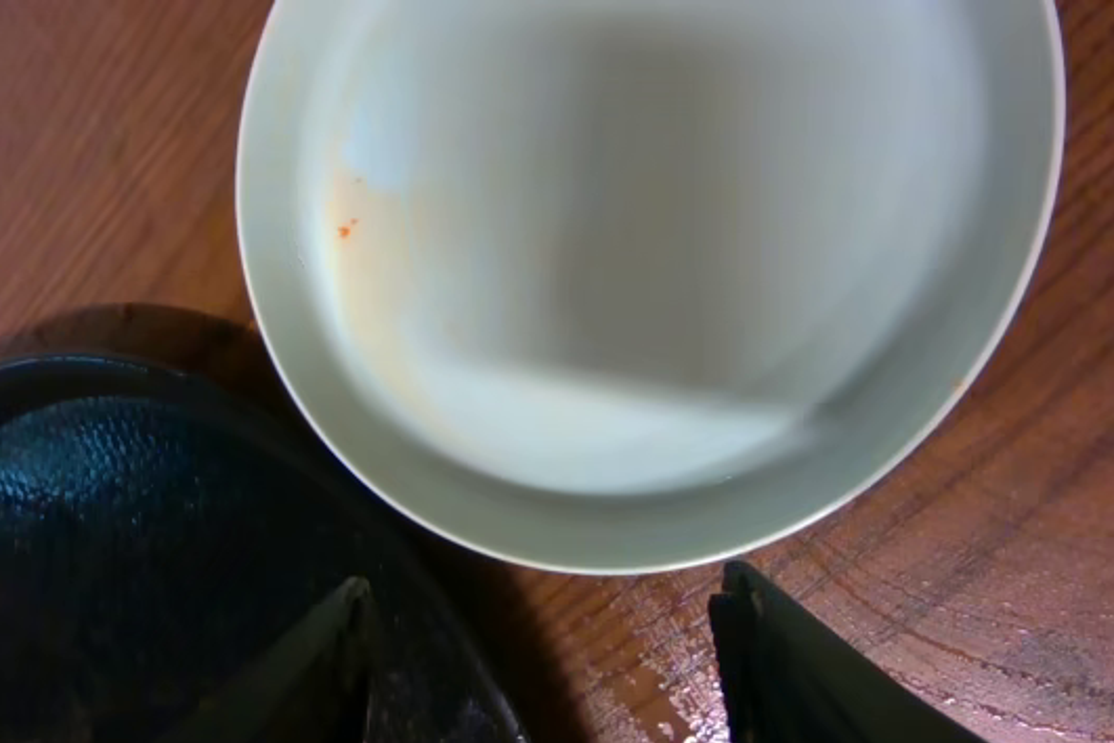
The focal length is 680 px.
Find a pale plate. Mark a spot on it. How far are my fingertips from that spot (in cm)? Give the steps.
Where the fingertips would meet: pixel (527, 625), depth ~ 9.5 cm
Pale plate: pixel (640, 250), depth ~ 17.4 cm
Ahead = object depth - fingertip depth = 17.4 - 9.5 = 7.9 cm
Right of the fingertips ~ 2.9 cm
Down from the fingertips ~ -6.6 cm
Distance = sqrt(ahead**2 + right**2 + down**2) = sqrt(7.9**2 + 2.9**2 + (-6.6)**2) = 10.7 cm
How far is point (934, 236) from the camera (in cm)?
14.9
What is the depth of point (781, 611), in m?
0.08
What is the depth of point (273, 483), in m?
0.21
